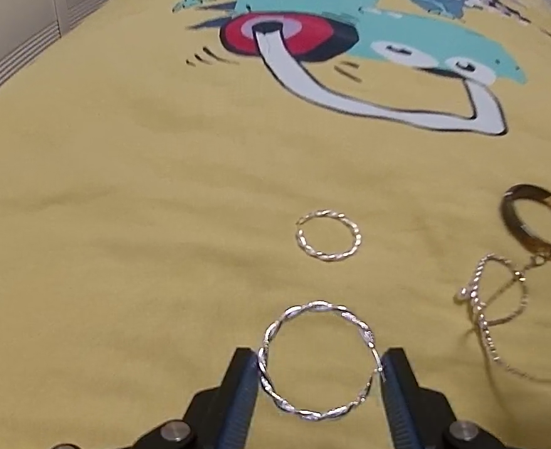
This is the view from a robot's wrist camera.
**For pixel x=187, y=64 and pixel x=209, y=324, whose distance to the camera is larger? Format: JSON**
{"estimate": "pixel x=187, y=64"}

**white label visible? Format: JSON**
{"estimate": false}

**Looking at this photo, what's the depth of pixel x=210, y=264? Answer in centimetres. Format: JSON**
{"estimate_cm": 22.8}

